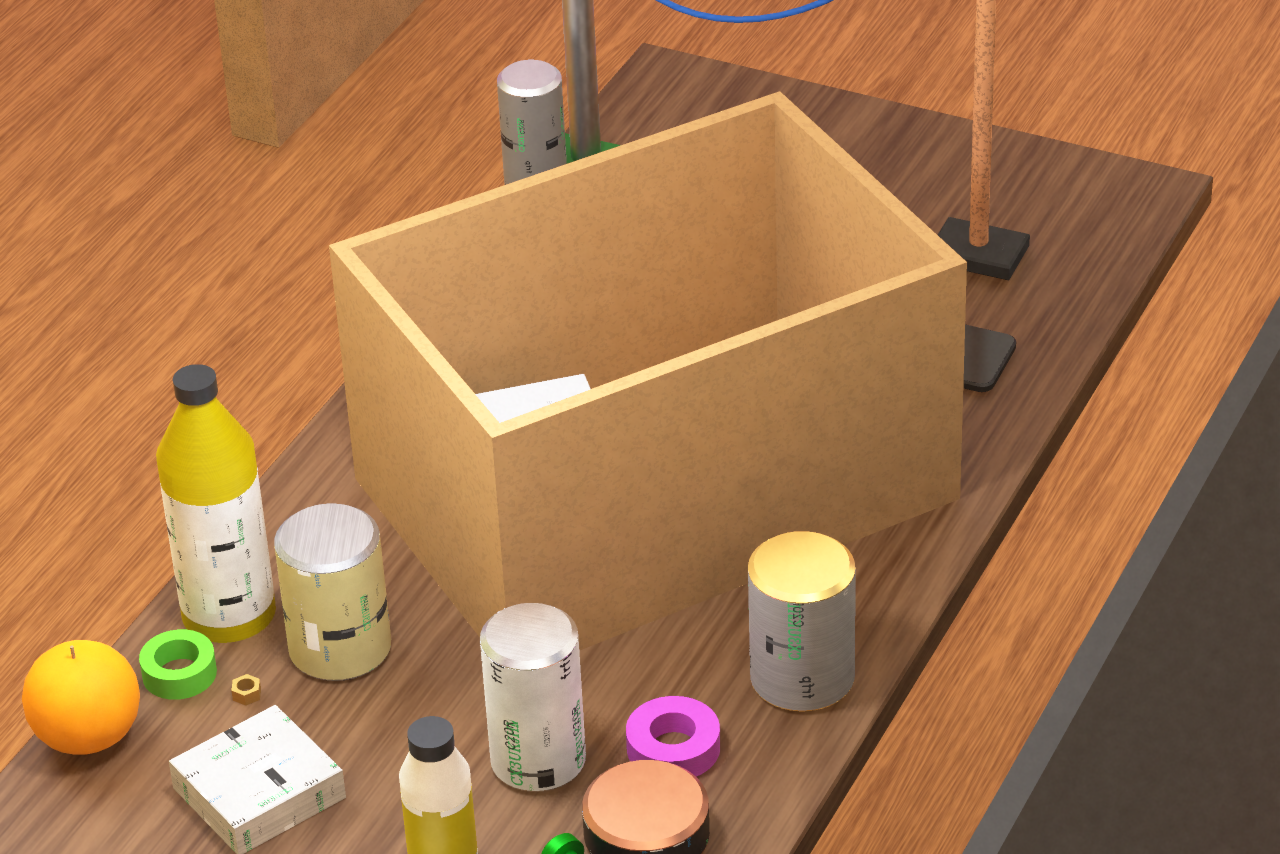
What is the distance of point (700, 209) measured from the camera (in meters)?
2.661

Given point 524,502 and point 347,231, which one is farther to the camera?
point 347,231

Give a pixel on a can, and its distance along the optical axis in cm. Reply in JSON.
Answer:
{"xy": [802, 621], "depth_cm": 237.6}

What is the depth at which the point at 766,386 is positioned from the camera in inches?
96.03

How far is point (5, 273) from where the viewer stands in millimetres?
4312

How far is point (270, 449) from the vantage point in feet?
13.197

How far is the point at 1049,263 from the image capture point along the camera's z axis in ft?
9.307

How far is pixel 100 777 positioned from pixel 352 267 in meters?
0.404

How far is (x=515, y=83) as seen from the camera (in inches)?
111.40

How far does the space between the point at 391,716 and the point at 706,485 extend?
276mm

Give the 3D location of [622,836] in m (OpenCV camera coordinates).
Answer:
(-0.012, 0.271, 2.298)

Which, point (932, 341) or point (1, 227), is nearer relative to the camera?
point (932, 341)

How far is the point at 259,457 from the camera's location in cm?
401.2

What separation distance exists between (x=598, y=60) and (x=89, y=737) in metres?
2.383

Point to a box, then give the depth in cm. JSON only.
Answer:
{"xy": [257, 779], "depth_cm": 236.2}

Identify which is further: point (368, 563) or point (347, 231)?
point (347, 231)

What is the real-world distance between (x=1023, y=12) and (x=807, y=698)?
243.0 centimetres

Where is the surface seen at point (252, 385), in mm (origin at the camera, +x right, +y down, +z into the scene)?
(-460, -49, 4118)

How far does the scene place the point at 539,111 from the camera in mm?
2832
